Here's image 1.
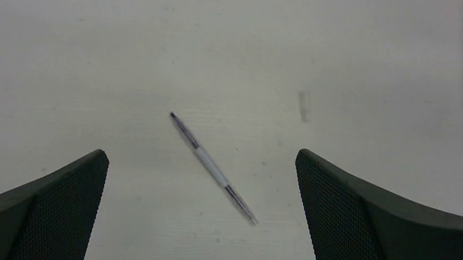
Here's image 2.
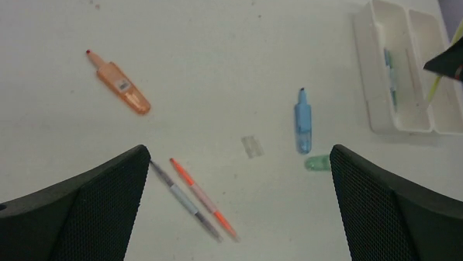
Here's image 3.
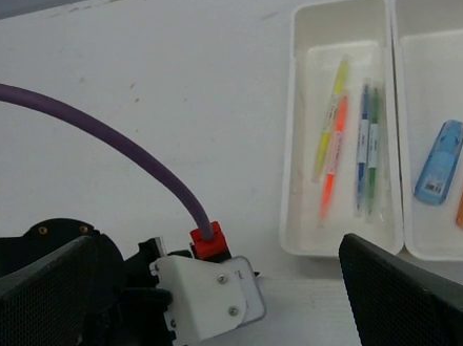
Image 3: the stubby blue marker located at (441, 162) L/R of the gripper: Right
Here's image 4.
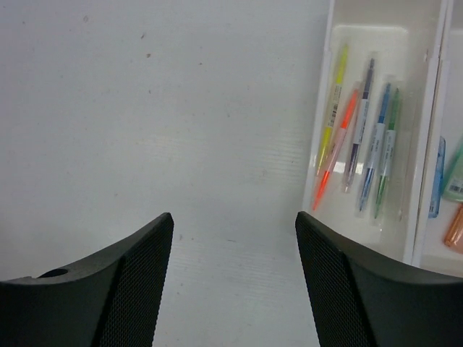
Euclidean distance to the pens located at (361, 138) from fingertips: 21.3 centimeters
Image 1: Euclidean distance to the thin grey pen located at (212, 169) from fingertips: 17.9 centimeters
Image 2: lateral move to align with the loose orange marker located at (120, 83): Left: 16.6 centimeters
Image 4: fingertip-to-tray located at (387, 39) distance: 28.0 centimeters
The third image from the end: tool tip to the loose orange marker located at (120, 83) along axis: 21.9 centimeters
